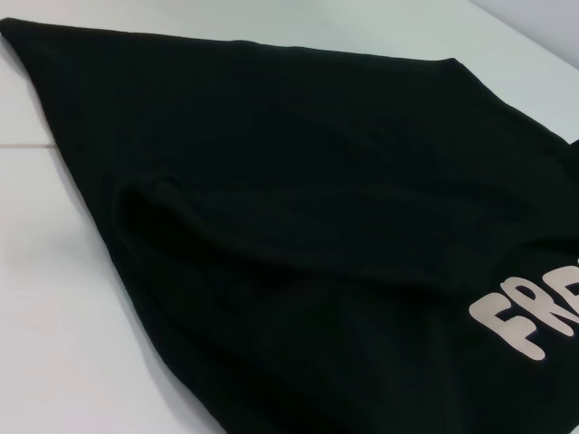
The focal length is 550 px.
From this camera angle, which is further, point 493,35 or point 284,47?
point 493,35

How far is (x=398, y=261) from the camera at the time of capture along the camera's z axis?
339mm

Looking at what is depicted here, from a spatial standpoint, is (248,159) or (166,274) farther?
(248,159)

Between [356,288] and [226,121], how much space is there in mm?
175

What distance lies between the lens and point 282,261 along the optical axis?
0.293 m

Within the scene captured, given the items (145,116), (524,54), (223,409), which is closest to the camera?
(223,409)

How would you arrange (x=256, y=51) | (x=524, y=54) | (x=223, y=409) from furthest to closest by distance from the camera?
(x=524, y=54) > (x=256, y=51) > (x=223, y=409)

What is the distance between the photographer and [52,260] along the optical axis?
0.264m

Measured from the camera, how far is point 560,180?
0.522 meters

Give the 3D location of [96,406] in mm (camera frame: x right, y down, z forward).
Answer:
(-73, 73, 218)

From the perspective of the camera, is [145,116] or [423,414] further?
[145,116]

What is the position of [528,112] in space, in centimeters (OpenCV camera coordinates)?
(29.0, -12.8, 65.8)

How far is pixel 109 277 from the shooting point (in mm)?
267

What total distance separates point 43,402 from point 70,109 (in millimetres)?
203

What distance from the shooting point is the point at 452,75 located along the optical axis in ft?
2.147

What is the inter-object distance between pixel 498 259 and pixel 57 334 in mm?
286

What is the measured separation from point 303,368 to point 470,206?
9.30 inches

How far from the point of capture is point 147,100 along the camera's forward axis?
1.298 feet

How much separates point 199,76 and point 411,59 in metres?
0.304

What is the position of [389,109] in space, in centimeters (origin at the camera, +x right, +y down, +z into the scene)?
(10.0, -10.4, 52.1)

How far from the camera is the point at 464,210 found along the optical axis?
1.374 ft

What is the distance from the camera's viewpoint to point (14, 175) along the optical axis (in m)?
0.297

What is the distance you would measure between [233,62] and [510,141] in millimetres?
286
